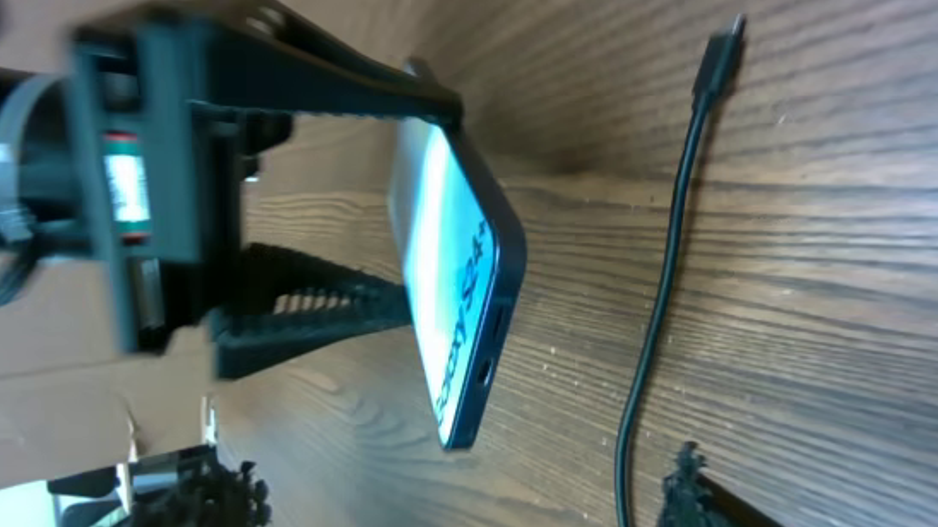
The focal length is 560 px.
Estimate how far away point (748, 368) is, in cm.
19.8
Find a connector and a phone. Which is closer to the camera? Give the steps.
Connector: at (726, 43), depth ≈ 18.6 cm
Phone: at (459, 235), depth ≈ 14.7 cm
Depths: 14.7 < 18.6
Answer: phone
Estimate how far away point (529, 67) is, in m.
0.267
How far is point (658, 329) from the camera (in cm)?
22.0
